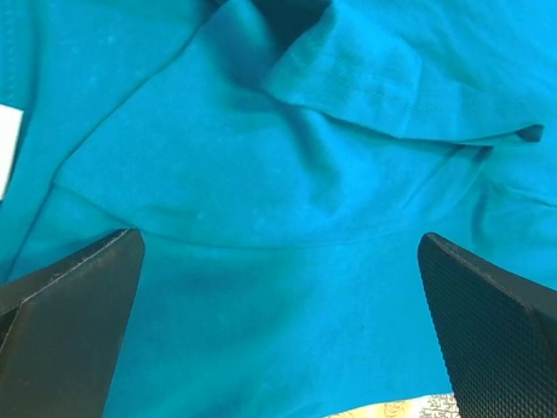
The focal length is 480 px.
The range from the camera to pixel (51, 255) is 13.7cm.
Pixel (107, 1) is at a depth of 13.9cm.
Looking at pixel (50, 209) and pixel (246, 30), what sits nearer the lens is pixel (50, 209).
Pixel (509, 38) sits 26.5cm from the camera.
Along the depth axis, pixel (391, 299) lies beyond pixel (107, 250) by 10.2cm.
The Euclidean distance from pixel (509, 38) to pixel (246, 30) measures 18.0cm.
